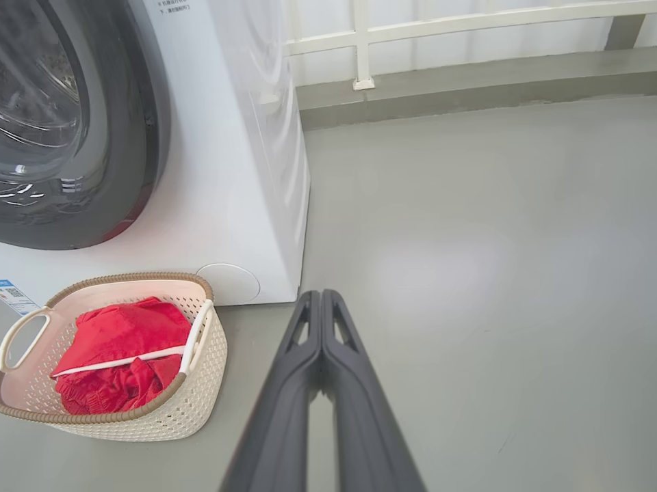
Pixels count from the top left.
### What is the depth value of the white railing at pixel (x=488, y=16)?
1.068 metres

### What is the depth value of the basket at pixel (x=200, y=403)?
0.438 metres

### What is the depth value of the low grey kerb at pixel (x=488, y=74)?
1.165 metres

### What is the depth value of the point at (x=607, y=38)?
1.217 metres

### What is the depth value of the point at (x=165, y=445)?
0.456 metres

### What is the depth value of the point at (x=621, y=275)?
0.570 metres

